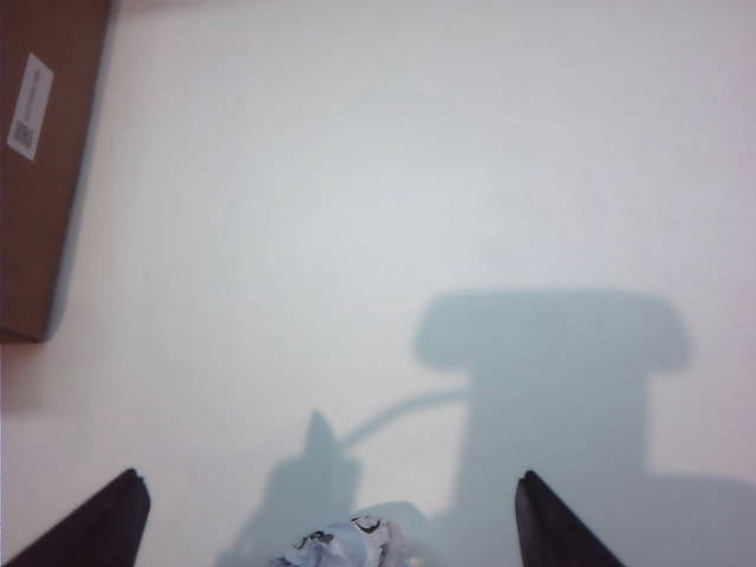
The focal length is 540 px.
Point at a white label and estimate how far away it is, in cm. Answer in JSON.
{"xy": [30, 106], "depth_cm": 21.4}
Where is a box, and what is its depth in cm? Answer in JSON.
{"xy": [41, 177], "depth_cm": 21.7}
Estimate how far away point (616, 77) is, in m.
0.211
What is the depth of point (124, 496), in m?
0.088
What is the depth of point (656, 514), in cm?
16.1
